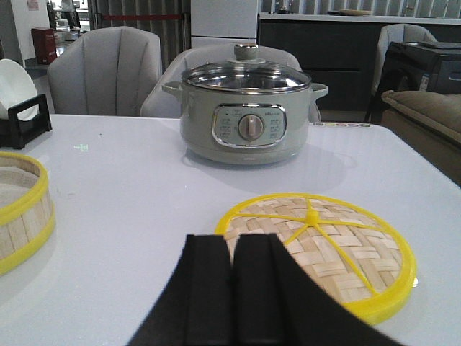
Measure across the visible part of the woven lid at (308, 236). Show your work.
Actual size ~ 21.5 cm
Opposite edges: (241, 203), (411, 288)
Size in pixels = sqrt((411 - 241)**2 + (288 - 203)**2) = 190 px
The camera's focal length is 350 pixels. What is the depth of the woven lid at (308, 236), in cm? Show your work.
Depth = focal length * actual size / size in pixels = 350 * 21.5 / 190 = 39.6 cm
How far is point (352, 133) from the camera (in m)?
0.819
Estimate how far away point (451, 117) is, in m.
1.239
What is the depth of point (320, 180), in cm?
59.1
